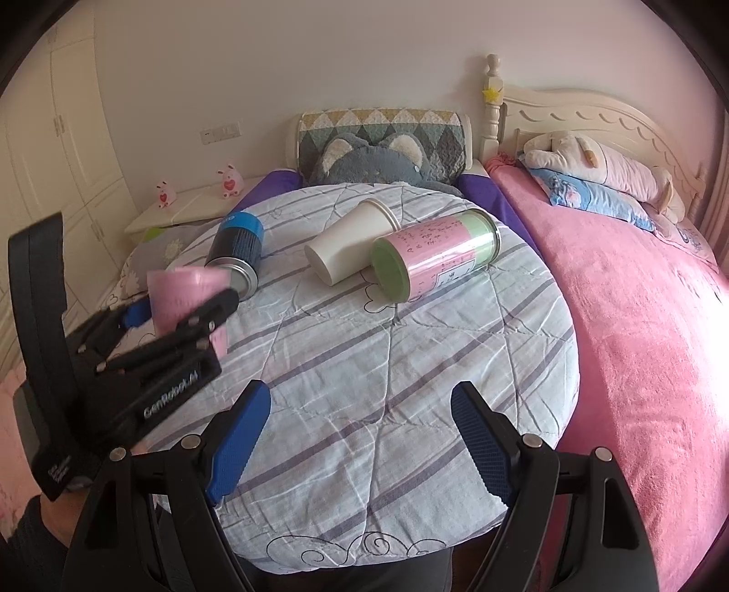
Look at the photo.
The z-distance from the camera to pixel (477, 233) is 26 centimetres.
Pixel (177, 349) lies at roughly 11 centimetres from the camera.
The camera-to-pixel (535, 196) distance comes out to 79 centimetres.
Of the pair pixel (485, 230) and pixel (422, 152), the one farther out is pixel (422, 152).
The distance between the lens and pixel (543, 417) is 18 centimetres.
